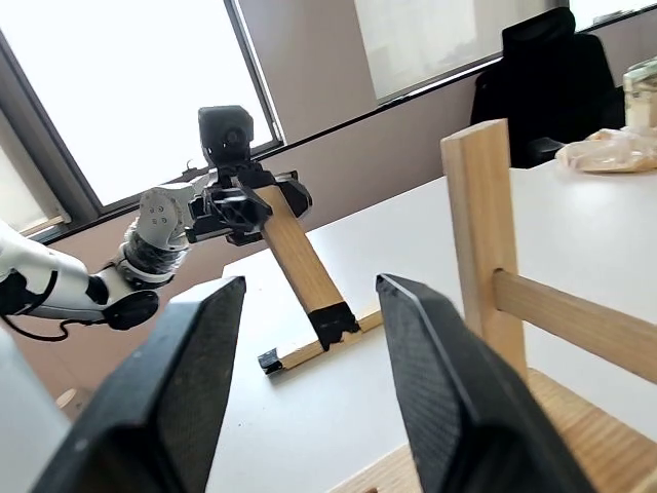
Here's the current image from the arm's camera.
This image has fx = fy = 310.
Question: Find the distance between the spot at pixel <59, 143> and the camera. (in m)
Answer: 1.224 meters or so.

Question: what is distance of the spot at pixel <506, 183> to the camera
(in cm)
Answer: Its depth is about 19.4 centimeters.

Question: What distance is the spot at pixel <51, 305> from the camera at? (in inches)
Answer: The spot at pixel <51, 305> sits about 13.8 inches away.

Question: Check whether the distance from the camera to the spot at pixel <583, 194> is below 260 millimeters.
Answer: no

